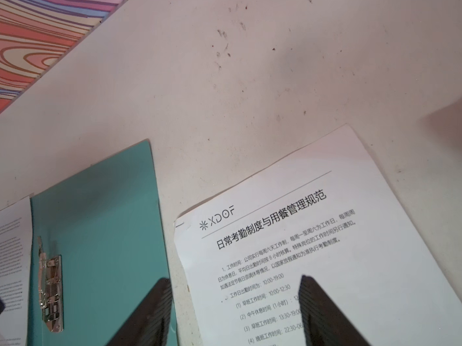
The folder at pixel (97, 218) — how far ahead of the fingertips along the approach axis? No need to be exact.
19 centimeters
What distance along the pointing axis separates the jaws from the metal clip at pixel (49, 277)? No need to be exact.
17 centimeters
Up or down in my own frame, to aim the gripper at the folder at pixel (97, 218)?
down
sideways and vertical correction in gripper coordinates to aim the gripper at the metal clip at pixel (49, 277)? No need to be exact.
28 centimeters to the left; 21 centimeters down
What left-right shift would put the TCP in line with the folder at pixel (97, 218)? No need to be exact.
19 centimeters to the left
